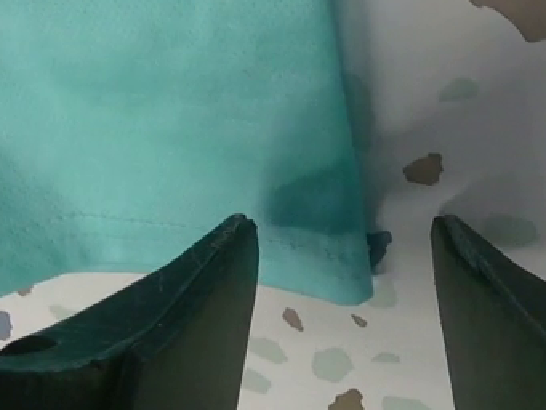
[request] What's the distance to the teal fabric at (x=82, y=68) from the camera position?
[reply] 6 inches
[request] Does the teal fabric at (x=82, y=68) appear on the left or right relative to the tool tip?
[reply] left
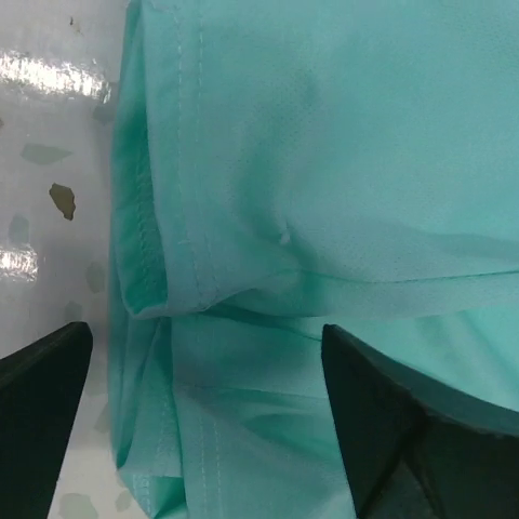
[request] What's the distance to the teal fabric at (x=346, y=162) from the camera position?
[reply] 5 inches
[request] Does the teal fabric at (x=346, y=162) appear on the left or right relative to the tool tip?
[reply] right
